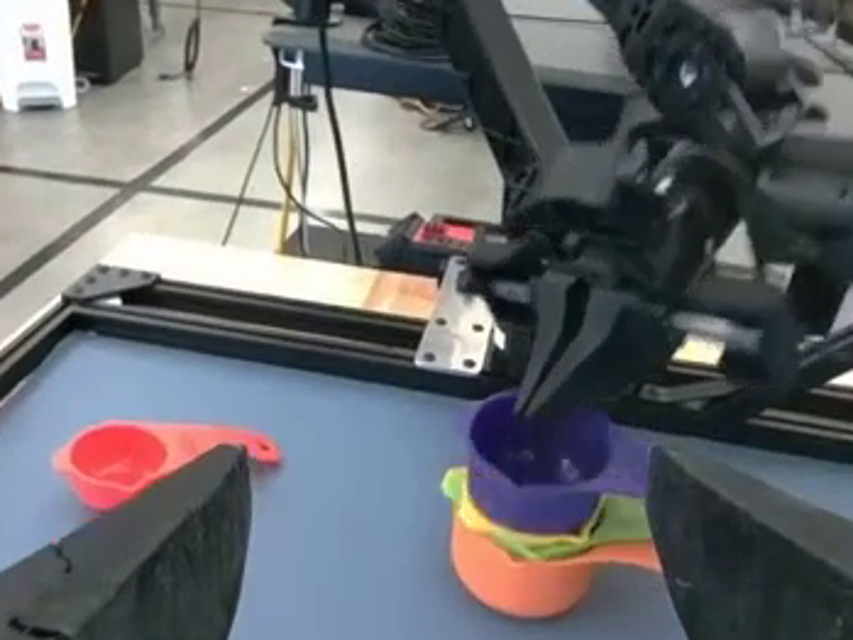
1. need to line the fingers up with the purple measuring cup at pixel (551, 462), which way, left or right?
Right, judging by the image.
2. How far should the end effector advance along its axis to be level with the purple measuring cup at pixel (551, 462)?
I'd say 0.276 meters.
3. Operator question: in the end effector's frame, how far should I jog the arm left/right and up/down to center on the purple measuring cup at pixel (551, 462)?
Move the gripper 0.079 meters right and 0.149 meters down.
